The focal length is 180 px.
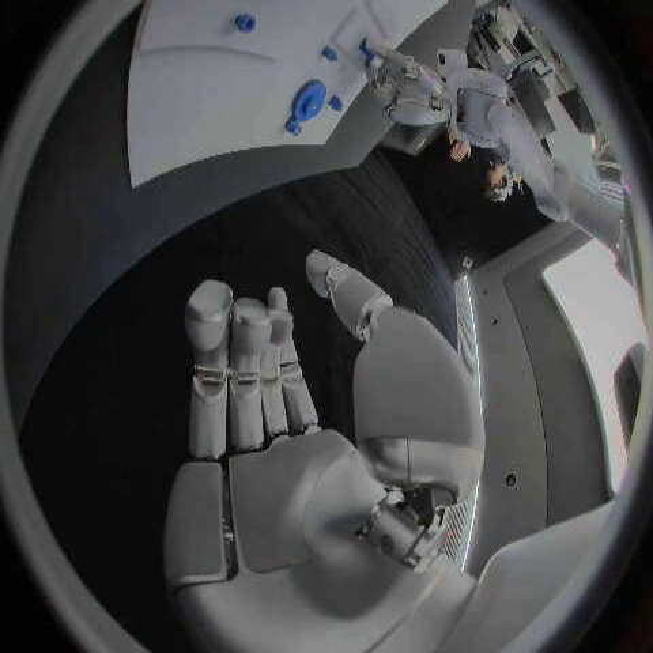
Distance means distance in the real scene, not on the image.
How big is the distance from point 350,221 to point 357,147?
1.951 ft

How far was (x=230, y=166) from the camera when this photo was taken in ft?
0.690

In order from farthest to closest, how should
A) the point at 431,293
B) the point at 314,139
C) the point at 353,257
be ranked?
1. the point at 431,293
2. the point at 353,257
3. the point at 314,139

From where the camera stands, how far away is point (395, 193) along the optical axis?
72.88 inches

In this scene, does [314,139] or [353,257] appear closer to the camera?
[314,139]

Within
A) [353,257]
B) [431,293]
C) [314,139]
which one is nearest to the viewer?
[314,139]

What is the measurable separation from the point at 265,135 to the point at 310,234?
67.1 centimetres

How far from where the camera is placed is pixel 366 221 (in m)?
1.254

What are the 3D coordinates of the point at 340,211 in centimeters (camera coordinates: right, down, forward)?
(12.4, -57.8, 107.2)

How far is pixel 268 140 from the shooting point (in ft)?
0.729

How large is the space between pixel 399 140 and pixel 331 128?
1.210m

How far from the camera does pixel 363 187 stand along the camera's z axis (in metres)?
1.371

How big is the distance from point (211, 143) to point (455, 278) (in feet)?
12.264

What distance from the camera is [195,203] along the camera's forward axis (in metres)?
0.206

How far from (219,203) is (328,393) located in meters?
0.613

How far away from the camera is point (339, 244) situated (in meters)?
0.988

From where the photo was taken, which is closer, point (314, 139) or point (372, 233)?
point (314, 139)

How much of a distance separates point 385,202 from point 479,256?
2311mm

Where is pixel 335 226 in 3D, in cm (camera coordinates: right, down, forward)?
(8.2, -45.9, 100.1)

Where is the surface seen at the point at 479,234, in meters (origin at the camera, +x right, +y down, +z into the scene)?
(2.690, -1.238, 2.272)

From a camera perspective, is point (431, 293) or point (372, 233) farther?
point (431, 293)

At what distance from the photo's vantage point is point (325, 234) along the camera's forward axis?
93.3 centimetres

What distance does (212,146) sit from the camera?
154 mm
